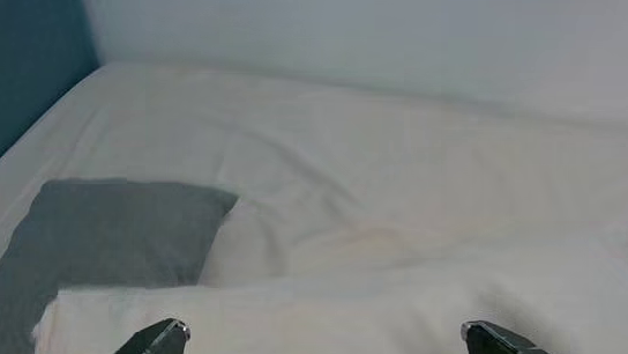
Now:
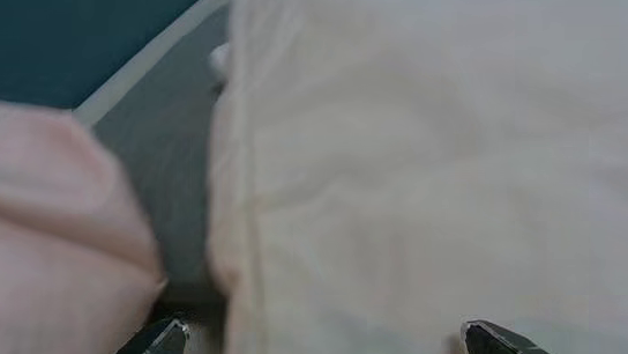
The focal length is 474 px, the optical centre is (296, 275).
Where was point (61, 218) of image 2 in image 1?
out of view
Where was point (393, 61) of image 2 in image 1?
out of view
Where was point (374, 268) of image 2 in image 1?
out of view
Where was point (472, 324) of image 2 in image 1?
on the gripper
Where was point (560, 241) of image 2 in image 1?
out of view
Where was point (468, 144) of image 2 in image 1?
out of view
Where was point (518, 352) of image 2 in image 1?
on the gripper
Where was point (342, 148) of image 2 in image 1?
out of view
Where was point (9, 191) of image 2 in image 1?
out of view
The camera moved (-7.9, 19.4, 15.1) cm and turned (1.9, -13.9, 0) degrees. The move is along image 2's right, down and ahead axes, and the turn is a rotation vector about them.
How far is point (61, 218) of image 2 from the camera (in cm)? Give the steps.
Match in image 1: out of view, so can't triangulate
Estimated depth ≈ 23.8 cm
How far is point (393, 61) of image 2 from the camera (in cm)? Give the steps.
Match in image 1: out of view, so can't triangulate
Estimated depth ≈ 17.0 cm
